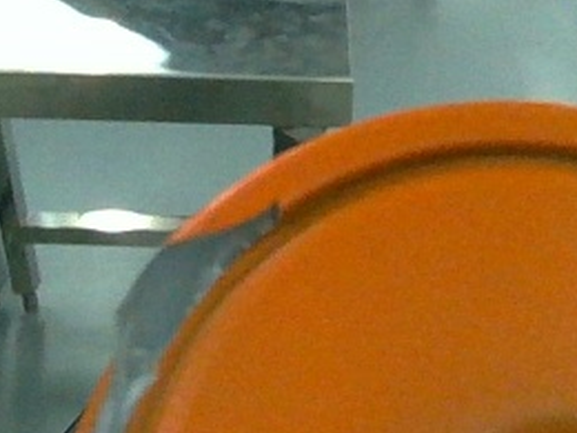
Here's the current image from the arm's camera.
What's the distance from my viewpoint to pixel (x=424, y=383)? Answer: Approx. 3.9 inches.
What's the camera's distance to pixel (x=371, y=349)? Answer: Approx. 4.0 inches.
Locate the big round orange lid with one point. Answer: (x=535, y=391)
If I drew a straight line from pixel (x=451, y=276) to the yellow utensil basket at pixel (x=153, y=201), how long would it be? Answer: Not in this picture.
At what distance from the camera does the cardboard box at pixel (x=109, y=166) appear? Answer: Not in frame.
